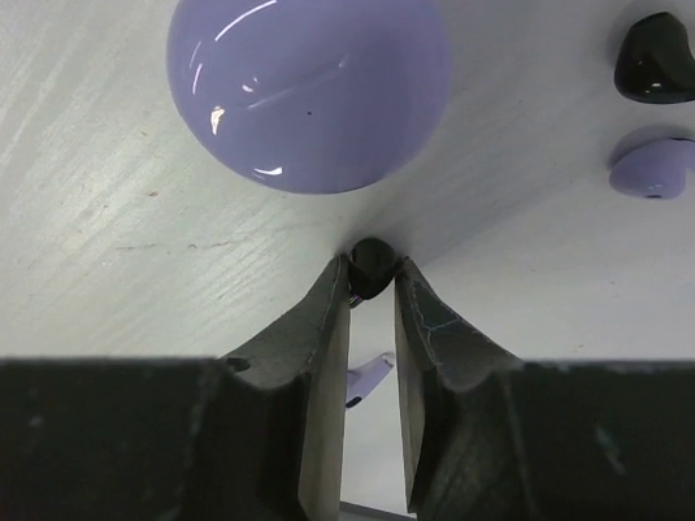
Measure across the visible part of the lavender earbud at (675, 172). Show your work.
Actual size ≈ 1.4 cm
Edges: (669, 138), (679, 194)
Size in the image = √((679 − 669)² + (194 − 138)²) = 57 px
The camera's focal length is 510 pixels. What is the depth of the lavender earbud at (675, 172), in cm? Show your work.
Distance from the camera = focal length × actual size ÷ size in the image = 510 × 1.4 ÷ 57 = 12.5 cm
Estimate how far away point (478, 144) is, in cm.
11.7
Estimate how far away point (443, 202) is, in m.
0.13
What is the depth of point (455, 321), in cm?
9.6
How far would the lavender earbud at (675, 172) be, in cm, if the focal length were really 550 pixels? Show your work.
Distance from the camera = focal length × actual size ÷ size in the image = 550 × 1.4 ÷ 57 = 13.5 cm
